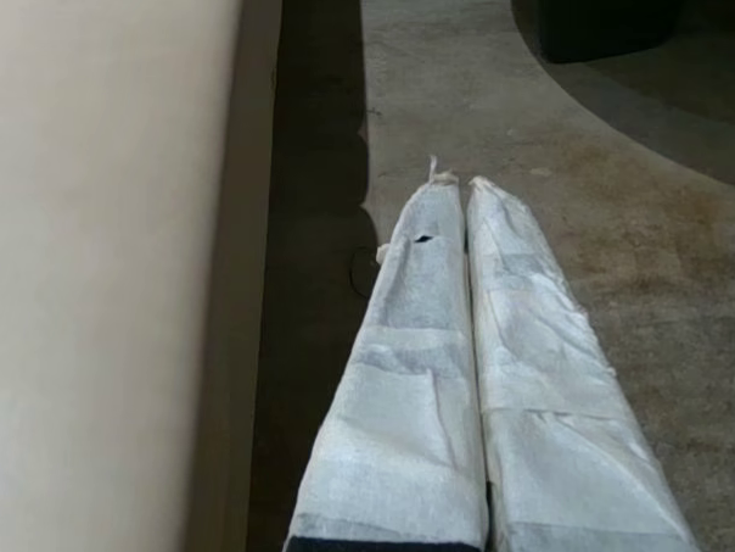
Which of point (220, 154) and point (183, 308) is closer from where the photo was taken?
point (183, 308)

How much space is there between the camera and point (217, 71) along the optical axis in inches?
21.97

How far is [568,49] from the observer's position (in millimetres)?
1224

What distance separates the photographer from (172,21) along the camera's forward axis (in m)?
0.589

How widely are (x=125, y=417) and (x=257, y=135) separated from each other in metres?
0.376

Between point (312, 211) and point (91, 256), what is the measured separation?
0.632m

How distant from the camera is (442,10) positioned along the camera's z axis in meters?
1.371

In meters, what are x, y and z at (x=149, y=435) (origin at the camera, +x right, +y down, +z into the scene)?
(-0.101, 0.074, 0.368)

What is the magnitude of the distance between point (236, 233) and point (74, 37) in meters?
0.193

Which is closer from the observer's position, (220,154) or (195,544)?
(195,544)

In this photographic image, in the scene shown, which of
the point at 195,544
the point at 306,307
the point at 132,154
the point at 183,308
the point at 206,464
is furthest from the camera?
the point at 306,307

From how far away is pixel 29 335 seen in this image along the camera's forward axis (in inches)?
15.53

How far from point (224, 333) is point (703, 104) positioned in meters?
0.981

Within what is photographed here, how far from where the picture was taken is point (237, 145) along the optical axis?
0.560 m

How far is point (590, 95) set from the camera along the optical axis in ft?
3.919

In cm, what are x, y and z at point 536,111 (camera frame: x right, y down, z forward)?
(25.4, -24.9, 117.7)

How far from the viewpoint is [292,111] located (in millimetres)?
1189

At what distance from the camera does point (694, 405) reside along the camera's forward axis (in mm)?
838

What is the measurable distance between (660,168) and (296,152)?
0.515 meters

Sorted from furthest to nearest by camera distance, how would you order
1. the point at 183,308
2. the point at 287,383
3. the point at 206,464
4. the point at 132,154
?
1. the point at 287,383
2. the point at 132,154
3. the point at 183,308
4. the point at 206,464

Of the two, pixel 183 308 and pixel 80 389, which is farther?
pixel 183 308

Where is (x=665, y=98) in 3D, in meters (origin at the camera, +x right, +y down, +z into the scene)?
(0.457, -0.274, 1.188)

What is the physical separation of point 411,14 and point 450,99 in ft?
0.844
